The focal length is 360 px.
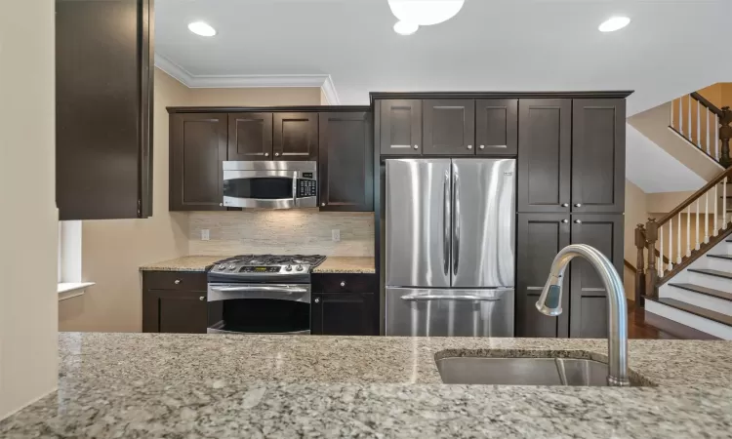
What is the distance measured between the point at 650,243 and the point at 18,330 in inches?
237

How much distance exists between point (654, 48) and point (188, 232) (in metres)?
4.35

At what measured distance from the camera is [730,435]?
0.44 metres

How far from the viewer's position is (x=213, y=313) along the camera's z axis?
2.84 m

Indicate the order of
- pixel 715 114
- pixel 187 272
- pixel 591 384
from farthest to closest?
1. pixel 715 114
2. pixel 187 272
3. pixel 591 384

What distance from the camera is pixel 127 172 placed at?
61 cm

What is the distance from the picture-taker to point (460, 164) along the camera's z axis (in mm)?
2686

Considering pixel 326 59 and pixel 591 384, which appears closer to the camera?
pixel 591 384

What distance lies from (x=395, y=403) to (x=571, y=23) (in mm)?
2857

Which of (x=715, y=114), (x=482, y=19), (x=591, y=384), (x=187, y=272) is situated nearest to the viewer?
(x=591, y=384)

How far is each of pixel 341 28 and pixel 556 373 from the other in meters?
2.44

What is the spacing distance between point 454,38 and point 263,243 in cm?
249

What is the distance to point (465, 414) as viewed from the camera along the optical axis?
49 cm

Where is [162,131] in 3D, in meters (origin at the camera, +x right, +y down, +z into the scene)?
(-1.78, -0.77, 3.12)

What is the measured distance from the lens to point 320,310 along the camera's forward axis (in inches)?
111

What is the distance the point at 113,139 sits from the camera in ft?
1.93

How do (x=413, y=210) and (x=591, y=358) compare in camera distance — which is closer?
(x=591, y=358)

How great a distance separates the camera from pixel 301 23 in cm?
246

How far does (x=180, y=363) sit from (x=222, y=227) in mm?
2896

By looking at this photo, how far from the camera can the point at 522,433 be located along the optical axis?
45 centimetres

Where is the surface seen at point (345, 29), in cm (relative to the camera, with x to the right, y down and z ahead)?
(-14, -135, 254)

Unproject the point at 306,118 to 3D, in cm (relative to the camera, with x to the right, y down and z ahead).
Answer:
(-53, -90, 318)

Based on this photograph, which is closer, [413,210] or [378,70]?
[413,210]
